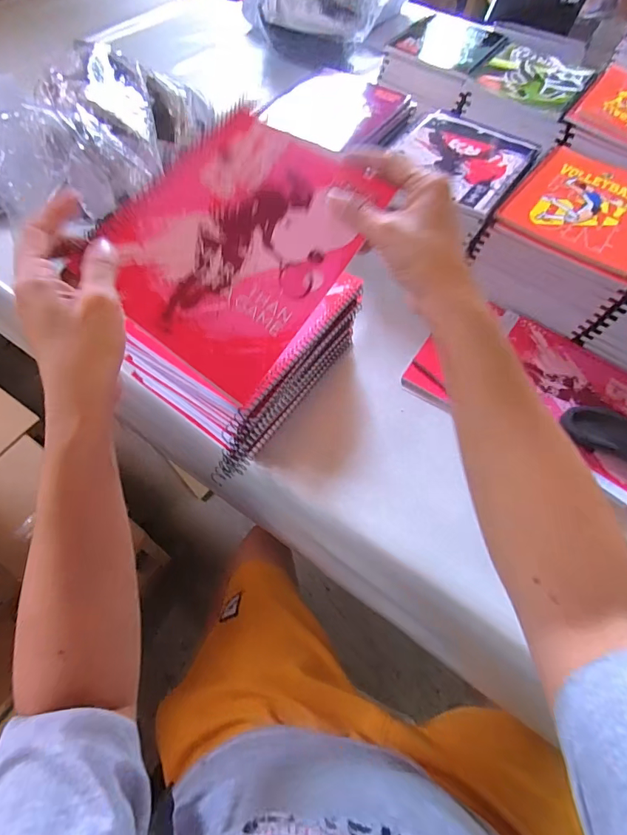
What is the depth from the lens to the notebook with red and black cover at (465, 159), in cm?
53.6
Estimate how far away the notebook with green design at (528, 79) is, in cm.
67.7
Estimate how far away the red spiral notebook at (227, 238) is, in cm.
31.0
